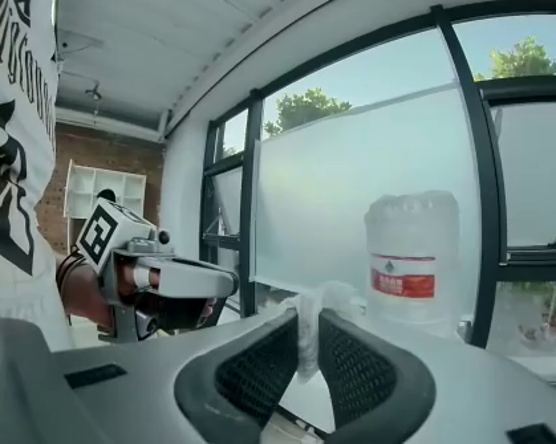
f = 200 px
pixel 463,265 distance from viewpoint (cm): 70
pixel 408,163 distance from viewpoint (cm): 90
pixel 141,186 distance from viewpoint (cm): 269
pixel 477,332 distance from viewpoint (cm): 57
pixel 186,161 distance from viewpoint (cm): 235
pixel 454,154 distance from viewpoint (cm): 73
